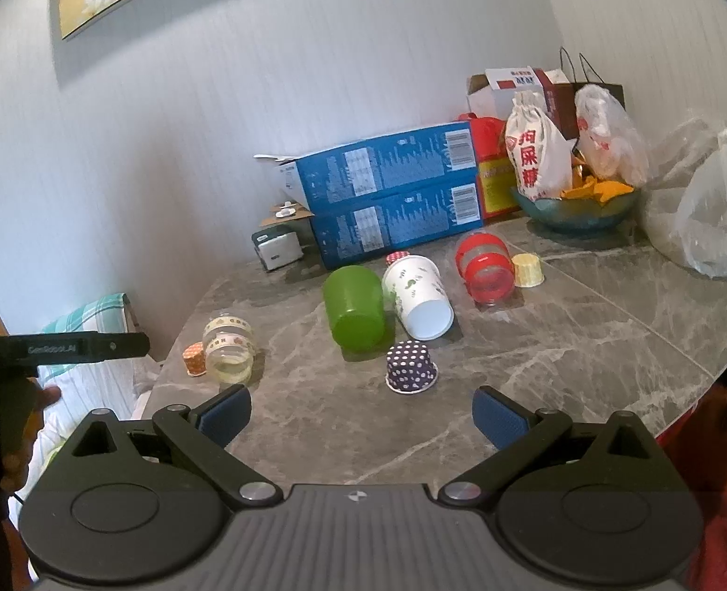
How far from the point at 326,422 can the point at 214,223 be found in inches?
26.23

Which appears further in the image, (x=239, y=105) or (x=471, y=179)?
(x=239, y=105)

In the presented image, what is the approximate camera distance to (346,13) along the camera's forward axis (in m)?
0.640

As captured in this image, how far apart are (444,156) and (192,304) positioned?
28.22 inches

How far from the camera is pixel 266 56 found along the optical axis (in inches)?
25.87

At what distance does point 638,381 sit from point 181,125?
3.094ft

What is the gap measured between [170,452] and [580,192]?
0.534m

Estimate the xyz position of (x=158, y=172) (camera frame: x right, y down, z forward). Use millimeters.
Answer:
(-501, -306, 713)

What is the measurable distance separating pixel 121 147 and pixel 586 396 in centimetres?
100.7

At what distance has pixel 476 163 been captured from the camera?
584mm

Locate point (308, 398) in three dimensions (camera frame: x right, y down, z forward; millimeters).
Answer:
(-54, 102, 333)

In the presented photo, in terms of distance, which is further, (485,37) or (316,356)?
(485,37)

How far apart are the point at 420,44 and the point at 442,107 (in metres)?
0.180

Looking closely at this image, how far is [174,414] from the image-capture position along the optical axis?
0.083 meters

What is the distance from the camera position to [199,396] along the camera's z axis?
1.244 ft

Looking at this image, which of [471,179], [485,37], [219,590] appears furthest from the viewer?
[485,37]

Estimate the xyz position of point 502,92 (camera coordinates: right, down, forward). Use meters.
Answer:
(0.323, -0.477, 0.669)

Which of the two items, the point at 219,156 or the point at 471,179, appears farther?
the point at 219,156

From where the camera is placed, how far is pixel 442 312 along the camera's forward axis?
35.2 centimetres

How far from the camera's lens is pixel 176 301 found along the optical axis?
2.779 feet

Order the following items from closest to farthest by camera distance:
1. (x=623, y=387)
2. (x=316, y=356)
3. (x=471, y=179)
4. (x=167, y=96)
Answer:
(x=623, y=387)
(x=316, y=356)
(x=471, y=179)
(x=167, y=96)

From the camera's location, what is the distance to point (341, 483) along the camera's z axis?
9.23 inches

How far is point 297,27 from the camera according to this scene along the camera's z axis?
2.097 ft
